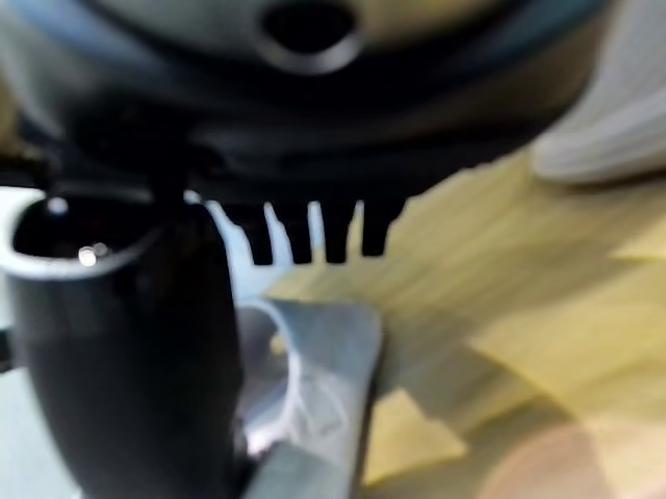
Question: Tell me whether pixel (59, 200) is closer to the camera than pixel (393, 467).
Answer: Yes

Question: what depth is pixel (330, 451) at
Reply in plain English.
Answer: Pixel (330, 451) sits about 111 mm away.

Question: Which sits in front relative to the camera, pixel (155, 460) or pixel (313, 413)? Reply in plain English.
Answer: Pixel (155, 460) is closer.

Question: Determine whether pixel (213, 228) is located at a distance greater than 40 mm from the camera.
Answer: Yes

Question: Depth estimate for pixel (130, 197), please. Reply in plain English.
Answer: I'd say 62 mm.

